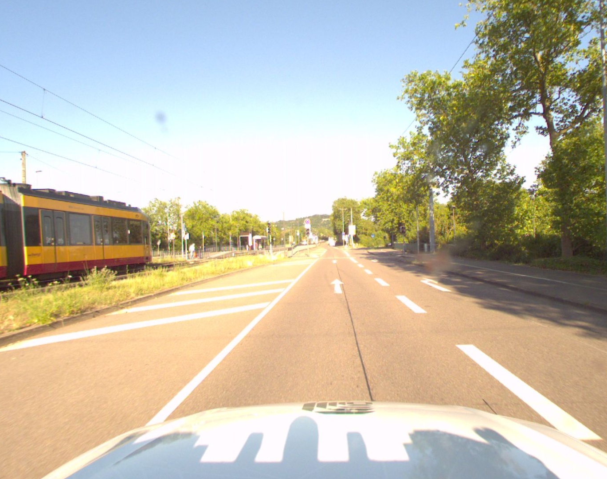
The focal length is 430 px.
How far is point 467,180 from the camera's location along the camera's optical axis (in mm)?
26751

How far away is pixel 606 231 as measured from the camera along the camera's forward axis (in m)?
14.4

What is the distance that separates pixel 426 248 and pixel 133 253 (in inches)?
1163

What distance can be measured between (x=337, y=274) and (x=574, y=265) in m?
9.80

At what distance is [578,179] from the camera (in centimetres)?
1649

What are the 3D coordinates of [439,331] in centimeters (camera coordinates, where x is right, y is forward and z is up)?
(230, 706, -152)

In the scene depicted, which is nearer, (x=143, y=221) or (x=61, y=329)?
(x=61, y=329)

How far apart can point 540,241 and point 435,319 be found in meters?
15.1

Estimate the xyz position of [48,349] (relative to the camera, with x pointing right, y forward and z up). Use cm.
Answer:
(-370, 658, -159)

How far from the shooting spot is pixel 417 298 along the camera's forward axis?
36.3 ft

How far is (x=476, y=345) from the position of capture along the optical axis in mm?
5975

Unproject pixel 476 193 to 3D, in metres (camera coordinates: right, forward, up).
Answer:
(11.59, 27.86, 3.04)

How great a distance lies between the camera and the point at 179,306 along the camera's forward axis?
34.8 ft

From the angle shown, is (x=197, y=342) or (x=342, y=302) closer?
(x=197, y=342)

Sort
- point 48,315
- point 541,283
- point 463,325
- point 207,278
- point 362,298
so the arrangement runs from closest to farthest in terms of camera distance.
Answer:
point 463,325
point 48,315
point 362,298
point 541,283
point 207,278

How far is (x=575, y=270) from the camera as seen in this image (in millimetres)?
15648

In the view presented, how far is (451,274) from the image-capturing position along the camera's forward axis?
1860 cm

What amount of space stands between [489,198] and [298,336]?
2328 centimetres

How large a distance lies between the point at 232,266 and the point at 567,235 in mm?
15749

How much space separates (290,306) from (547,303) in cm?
606

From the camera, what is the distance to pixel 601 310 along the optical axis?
8.43m

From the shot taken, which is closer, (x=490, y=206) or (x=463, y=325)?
(x=463, y=325)

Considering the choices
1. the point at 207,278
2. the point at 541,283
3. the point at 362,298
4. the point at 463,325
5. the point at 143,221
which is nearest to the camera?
the point at 463,325
